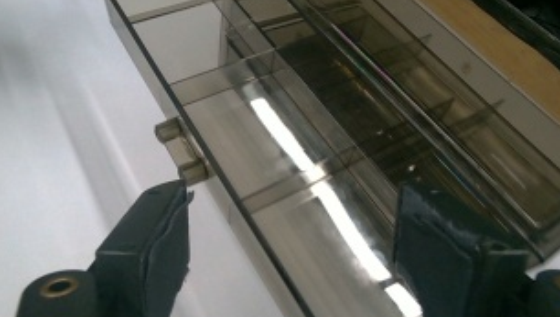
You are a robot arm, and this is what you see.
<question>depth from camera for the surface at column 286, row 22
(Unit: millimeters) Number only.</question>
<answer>250</answer>
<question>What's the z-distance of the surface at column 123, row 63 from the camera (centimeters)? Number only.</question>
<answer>31.2</answer>
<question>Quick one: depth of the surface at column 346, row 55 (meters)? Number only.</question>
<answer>0.199</answer>
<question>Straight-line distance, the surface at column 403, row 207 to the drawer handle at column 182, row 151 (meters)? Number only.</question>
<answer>0.108</answer>
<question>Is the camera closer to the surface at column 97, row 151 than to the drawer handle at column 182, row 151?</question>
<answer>no</answer>
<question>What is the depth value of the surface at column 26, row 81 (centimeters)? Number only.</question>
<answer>28.2</answer>
